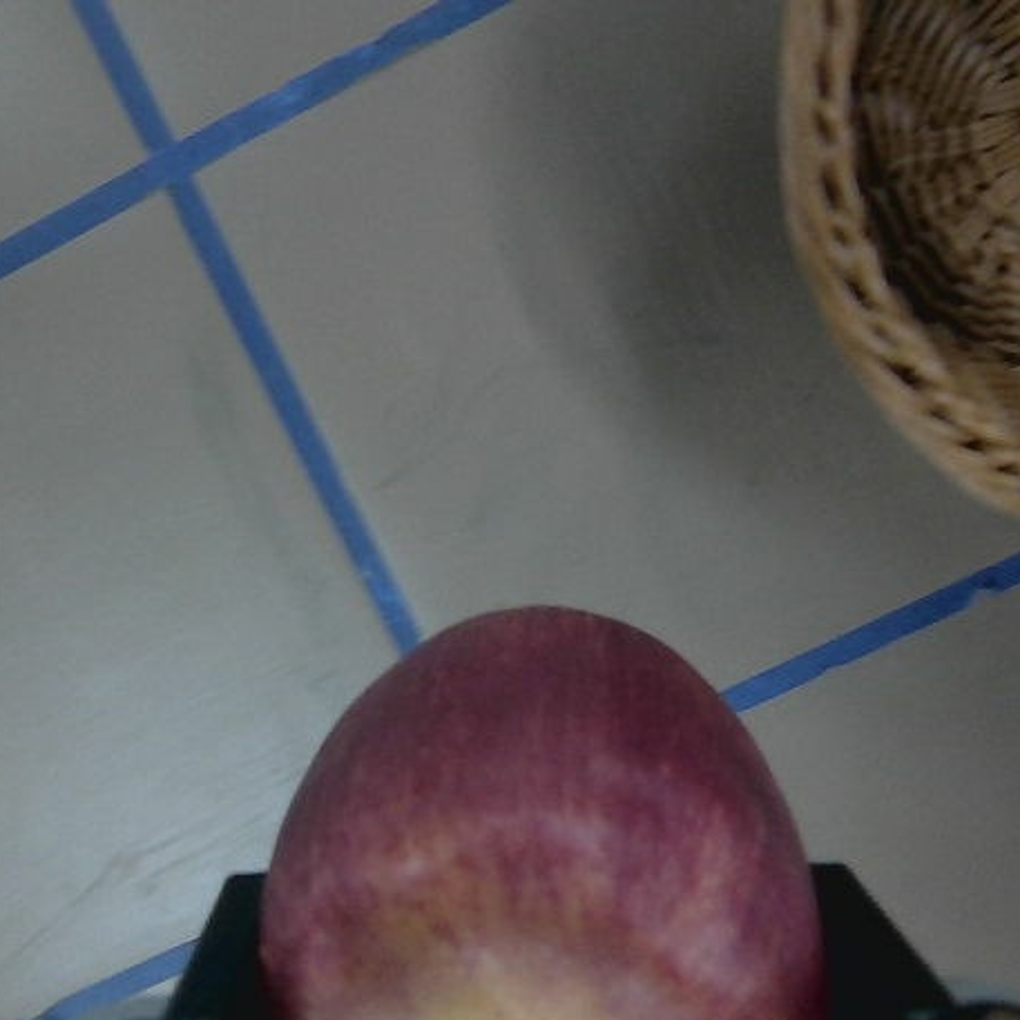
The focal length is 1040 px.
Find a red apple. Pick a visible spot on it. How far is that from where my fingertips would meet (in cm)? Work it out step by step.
Where the fingertips would meet: at (531, 909), depth ~ 16.0 cm
Red apple: at (545, 851), depth ~ 11.8 cm
Forward = object depth - fingertip depth = 11.8 - 16.0 = -4.2 cm
Right of the fingertips ~ -0.2 cm
Down from the fingertips ~ -2.2 cm
Distance = sqrt(forward**2 + right**2 + down**2) = sqrt((-4.2)**2 + (-0.2)**2 + (-2.2)**2) = 4.7 cm
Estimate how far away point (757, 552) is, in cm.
34.2
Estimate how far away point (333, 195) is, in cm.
32.3
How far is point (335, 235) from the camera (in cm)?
32.5
